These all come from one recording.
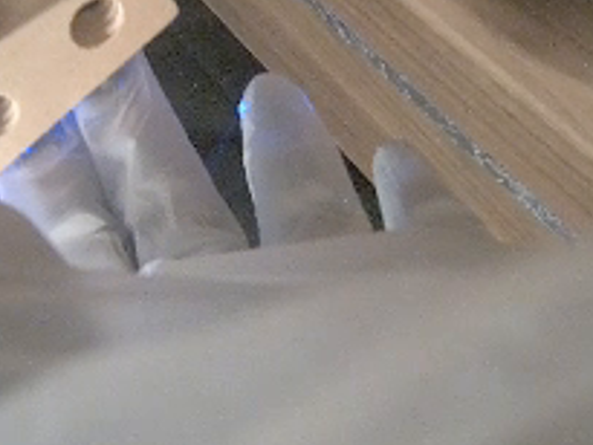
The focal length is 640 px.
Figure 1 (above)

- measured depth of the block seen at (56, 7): 0.12 m
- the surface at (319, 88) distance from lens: 0.50 m
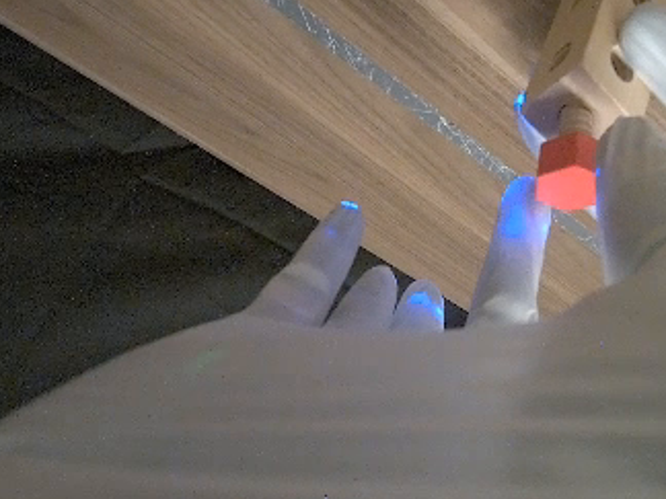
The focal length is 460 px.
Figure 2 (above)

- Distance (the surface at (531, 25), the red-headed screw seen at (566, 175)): 0.20 m
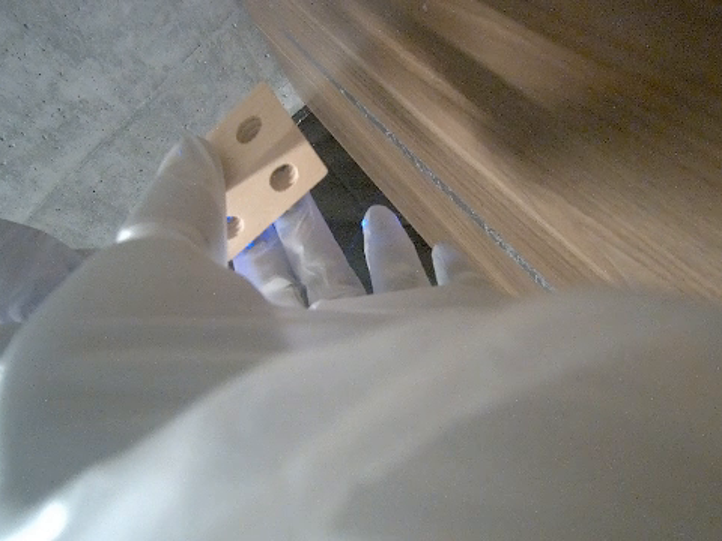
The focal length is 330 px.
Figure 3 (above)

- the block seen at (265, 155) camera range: 0.13 m
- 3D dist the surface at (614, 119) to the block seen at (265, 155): 0.13 m
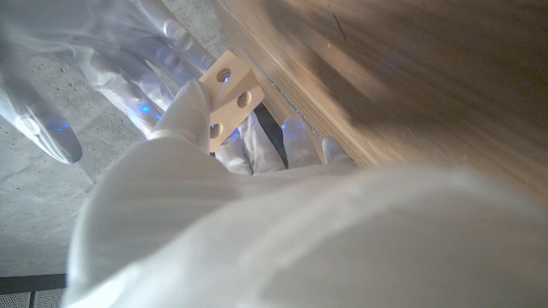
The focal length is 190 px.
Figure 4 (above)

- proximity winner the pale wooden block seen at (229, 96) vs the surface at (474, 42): the surface at (474, 42)
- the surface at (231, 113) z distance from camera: 0.14 m
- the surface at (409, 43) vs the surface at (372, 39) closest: the surface at (409, 43)
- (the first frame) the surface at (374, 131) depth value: 0.46 m
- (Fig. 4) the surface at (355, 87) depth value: 0.17 m
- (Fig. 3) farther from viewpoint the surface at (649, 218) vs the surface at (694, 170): the surface at (649, 218)
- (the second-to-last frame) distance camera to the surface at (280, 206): 0.14 m
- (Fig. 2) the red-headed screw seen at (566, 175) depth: 0.12 m
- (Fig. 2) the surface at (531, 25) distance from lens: 0.28 m
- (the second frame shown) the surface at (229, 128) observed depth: 0.52 m
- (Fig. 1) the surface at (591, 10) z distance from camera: 0.18 m
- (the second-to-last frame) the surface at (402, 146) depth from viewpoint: 0.37 m
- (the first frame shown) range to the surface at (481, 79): 0.26 m
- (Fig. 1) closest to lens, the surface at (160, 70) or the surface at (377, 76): the surface at (377, 76)
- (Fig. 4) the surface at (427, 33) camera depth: 0.09 m
